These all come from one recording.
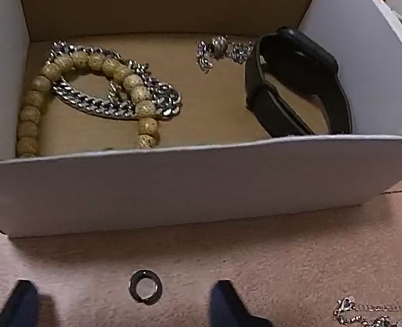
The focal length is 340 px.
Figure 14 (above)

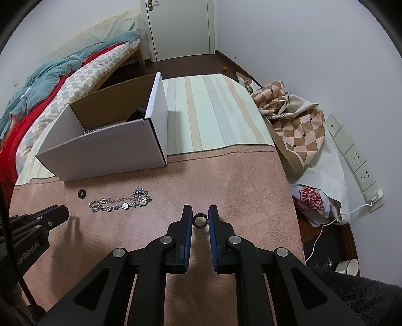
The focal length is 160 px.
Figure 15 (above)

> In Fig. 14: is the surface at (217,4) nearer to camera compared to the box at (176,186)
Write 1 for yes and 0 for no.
0
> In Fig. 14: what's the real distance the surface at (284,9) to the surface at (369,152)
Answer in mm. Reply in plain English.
Estimated: 121 mm.
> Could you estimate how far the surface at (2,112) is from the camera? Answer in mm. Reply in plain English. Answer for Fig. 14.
Approximately 115 mm.
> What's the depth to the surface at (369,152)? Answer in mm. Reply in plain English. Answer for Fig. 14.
Estimated at 101 mm.
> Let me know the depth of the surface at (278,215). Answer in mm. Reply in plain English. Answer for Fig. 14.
Its depth is about 152 mm.
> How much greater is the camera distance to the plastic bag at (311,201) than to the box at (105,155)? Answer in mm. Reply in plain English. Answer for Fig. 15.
255 mm more distance.
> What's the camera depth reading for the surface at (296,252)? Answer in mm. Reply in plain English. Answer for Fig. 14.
Somewhere near 147 mm.
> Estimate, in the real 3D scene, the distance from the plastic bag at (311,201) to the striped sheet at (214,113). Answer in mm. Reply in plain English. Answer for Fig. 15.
My estimate is 423 mm.
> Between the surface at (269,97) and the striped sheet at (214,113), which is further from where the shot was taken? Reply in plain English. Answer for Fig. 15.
The surface at (269,97), it's more distant.
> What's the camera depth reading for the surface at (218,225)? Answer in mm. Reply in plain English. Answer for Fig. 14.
That's 143 mm.
